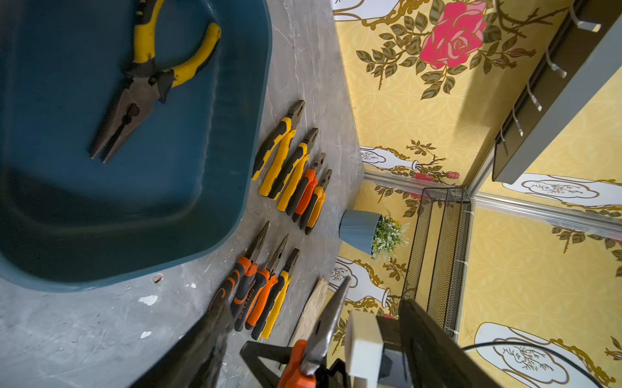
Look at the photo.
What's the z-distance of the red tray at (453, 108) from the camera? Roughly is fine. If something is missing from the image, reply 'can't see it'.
can't see it
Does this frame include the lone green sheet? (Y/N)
N
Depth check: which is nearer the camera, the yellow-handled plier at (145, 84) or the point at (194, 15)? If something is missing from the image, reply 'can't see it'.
the yellow-handled plier at (145, 84)
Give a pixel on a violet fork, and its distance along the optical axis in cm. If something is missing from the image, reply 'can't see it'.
can't see it
